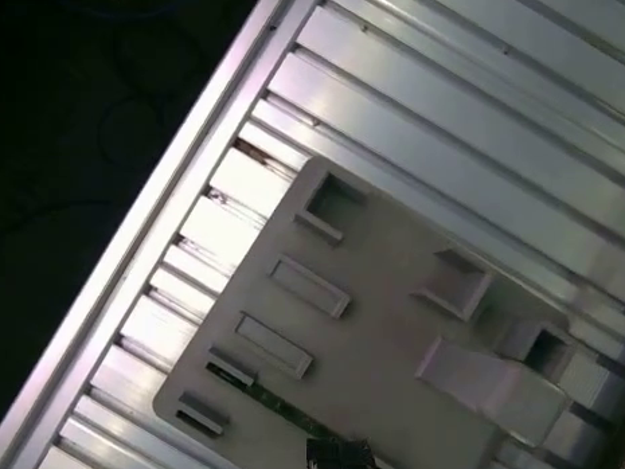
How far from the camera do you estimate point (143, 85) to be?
122.0 centimetres

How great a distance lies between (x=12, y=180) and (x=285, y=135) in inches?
40.98

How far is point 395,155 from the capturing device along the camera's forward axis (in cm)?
38.0

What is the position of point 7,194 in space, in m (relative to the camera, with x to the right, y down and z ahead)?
(-0.686, -0.091, 1.183)

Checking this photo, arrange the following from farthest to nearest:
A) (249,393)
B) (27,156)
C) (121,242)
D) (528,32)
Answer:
(27,156) > (528,32) > (121,242) > (249,393)

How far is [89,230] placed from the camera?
1.186m

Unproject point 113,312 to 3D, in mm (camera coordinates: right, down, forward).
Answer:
(-137, 54, 361)

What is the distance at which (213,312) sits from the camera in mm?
357

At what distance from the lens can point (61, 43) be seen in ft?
3.985

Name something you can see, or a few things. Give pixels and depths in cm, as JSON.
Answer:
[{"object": "grey fixture plate", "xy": [401, 335], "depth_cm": 36.1}]

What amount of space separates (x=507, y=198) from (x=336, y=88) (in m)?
0.145

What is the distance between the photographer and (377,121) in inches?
15.03

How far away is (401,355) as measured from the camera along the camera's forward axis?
0.360 m

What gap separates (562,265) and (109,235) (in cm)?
102.7

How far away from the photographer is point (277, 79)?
380 millimetres

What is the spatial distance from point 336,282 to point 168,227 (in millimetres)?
122

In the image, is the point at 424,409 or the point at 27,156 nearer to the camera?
the point at 424,409
